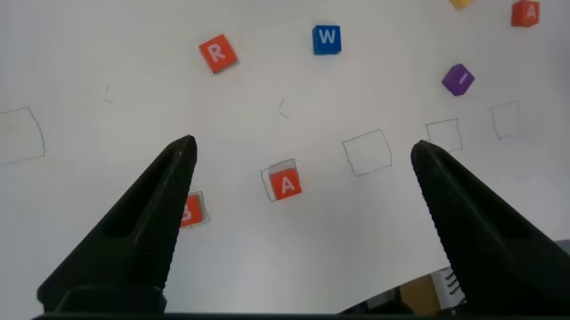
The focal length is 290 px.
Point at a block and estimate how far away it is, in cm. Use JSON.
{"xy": [327, 45], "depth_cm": 33.1}
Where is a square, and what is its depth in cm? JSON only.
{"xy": [367, 148], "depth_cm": 36.3}
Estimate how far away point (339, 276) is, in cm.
36.0
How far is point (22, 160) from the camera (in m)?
0.280
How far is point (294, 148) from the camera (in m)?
0.342
